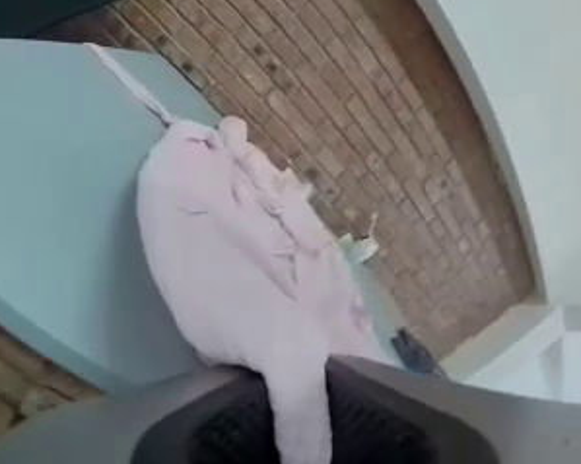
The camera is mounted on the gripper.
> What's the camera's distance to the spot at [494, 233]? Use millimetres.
1207
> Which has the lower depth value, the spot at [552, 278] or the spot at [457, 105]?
spot at [457, 105]
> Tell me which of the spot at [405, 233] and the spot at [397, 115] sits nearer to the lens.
spot at [397, 115]
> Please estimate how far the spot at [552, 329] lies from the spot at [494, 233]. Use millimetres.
973
